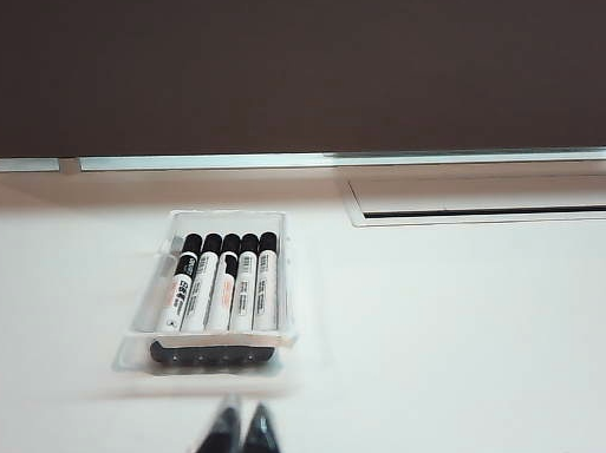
| the point at (475, 218) range from camera | 21.0 inches |
| depth of the point at (1, 93) | 21.7 inches |
| estimated 3D distance, the point at (351, 41) to the point at (1, 93) | 14.4 inches |
| range to the point at (209, 208) | 21.3 inches |
| line length the point at (156, 359) to the point at (509, 201) | 15.9 inches |
| depth of the point at (333, 253) | 18.4 inches |
| the point at (156, 359) distance from lens | 13.3 inches |
